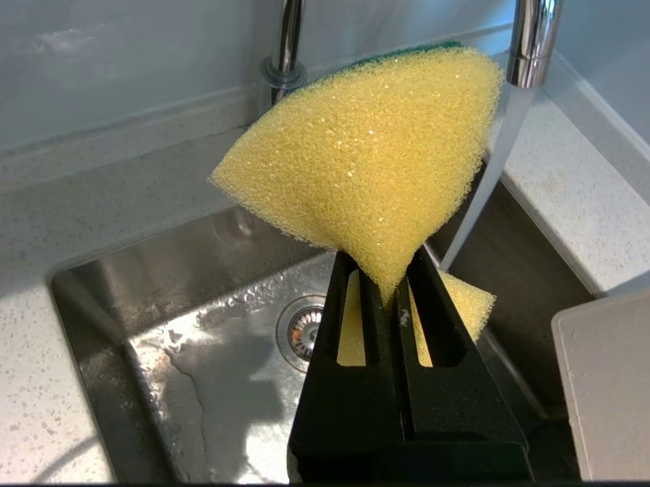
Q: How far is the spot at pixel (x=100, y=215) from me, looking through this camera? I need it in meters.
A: 0.418 meters
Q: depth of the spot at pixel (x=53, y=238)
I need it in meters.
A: 0.403 meters
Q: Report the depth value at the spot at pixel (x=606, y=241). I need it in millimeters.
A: 453 millimeters
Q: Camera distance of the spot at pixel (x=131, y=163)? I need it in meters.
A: 0.447 meters
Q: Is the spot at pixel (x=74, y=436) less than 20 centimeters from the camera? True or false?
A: false
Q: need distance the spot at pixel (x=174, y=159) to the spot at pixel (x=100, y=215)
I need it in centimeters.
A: 9.0 centimeters
